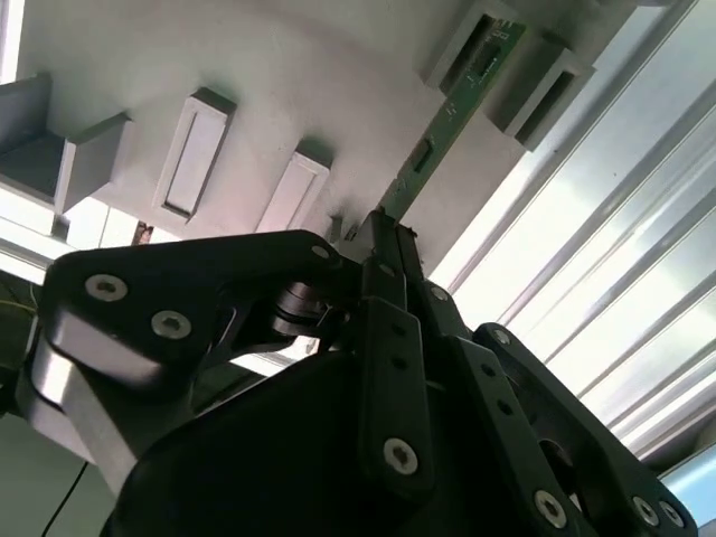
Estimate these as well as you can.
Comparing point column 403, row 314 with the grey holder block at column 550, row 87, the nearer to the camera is point column 403, row 314.
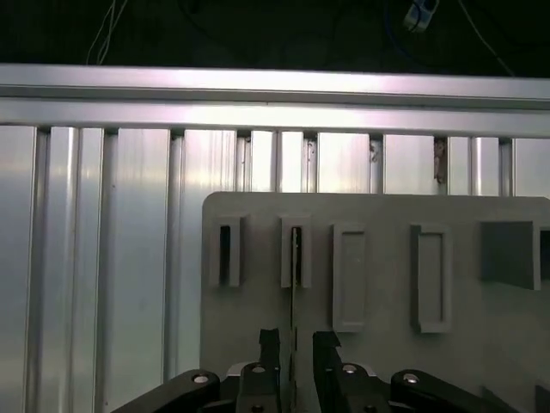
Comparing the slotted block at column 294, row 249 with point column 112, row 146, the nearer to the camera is the slotted block at column 294, row 249.
